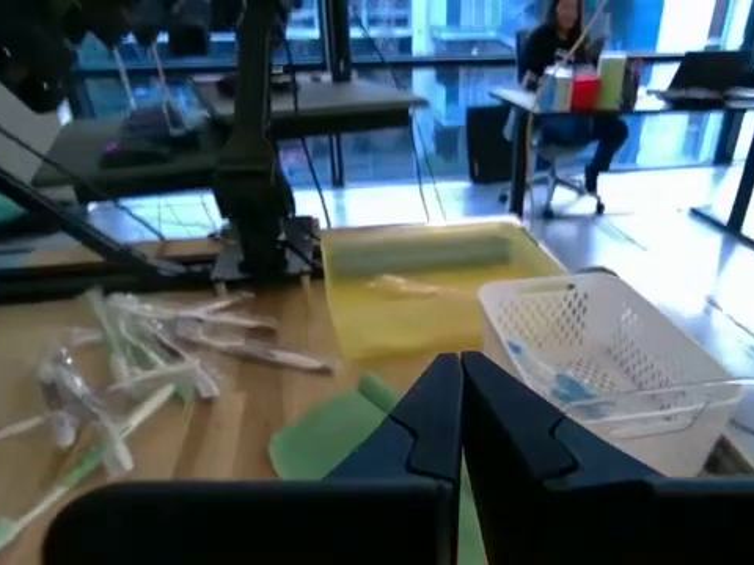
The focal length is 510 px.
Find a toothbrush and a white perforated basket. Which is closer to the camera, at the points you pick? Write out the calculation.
Toothbrush: pixel (5, 531), depth ~ 33.7 cm
White perforated basket: pixel (574, 327), depth ~ 51.4 cm
Comparison: 33.7 < 51.4
Closer to the camera: toothbrush
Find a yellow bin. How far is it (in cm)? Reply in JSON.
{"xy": [406, 272], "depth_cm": 67.5}
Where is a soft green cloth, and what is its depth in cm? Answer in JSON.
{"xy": [311, 444], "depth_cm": 40.8}
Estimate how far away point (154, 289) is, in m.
0.640
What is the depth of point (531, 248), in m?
0.619
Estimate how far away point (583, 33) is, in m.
2.824
